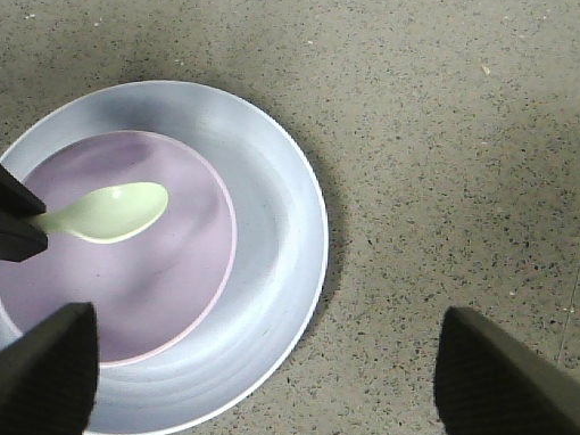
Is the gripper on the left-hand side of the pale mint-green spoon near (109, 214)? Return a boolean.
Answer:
false
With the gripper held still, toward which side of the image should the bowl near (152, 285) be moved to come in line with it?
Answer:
right
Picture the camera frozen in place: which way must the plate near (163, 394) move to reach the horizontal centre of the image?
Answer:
right
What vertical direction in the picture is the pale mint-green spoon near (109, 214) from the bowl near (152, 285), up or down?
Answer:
up
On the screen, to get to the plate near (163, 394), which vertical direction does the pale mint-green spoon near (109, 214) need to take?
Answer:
down
